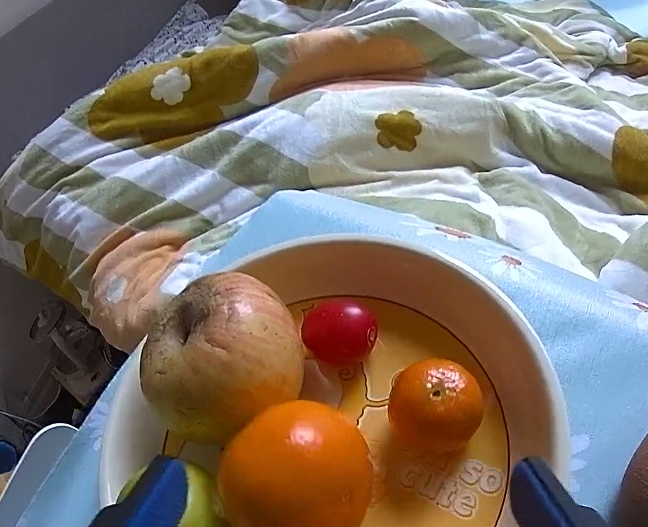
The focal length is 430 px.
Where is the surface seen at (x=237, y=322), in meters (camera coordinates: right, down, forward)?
(-0.032, 0.021, 0.153)

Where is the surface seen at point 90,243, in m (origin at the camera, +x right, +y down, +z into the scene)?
(-0.402, -0.051, 0.670)

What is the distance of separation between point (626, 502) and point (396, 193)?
472 millimetres

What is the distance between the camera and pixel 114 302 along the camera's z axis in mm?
592

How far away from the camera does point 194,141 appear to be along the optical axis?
2.267 feet

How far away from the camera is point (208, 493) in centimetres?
13.5

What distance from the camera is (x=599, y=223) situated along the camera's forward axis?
1.456 feet

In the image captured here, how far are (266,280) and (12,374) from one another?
128.3 centimetres

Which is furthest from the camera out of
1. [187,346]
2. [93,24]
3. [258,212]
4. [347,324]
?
[93,24]

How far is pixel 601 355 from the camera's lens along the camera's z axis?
0.173m

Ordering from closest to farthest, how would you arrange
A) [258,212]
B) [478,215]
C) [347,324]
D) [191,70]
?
[347,324], [258,212], [478,215], [191,70]

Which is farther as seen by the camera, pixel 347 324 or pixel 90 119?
pixel 90 119

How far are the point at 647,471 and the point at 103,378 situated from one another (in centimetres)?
120.6

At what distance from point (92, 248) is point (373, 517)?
0.680 meters

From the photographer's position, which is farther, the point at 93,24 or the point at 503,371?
the point at 93,24

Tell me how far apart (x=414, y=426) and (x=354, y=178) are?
0.484 metres

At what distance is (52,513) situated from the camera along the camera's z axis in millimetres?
189

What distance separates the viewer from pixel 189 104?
0.737 metres

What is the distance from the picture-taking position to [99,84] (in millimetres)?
1001

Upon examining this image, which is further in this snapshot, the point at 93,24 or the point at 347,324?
the point at 93,24

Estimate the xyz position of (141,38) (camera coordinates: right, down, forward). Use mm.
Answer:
(-525, -679, 1058)

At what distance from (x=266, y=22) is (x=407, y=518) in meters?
0.964

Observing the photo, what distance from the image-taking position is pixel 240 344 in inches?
5.87
